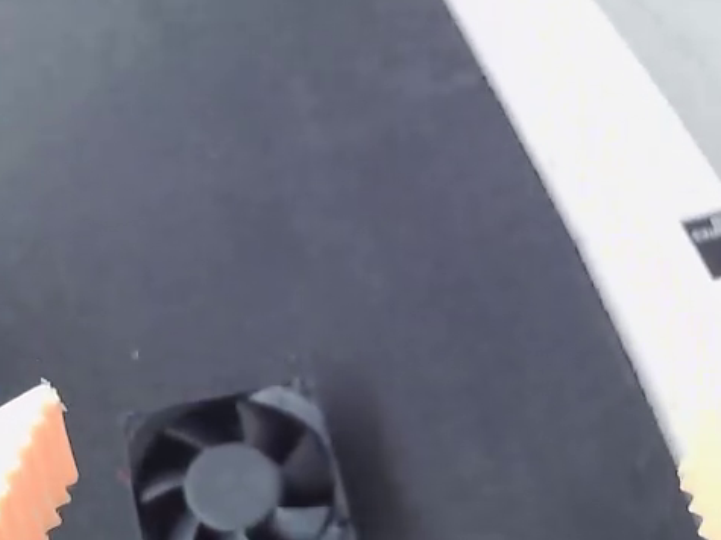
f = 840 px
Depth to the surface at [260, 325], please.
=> 434 millimetres
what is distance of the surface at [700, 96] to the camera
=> 546 millimetres
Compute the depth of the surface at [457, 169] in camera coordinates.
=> 497 millimetres
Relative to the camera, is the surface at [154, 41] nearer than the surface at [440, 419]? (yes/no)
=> no
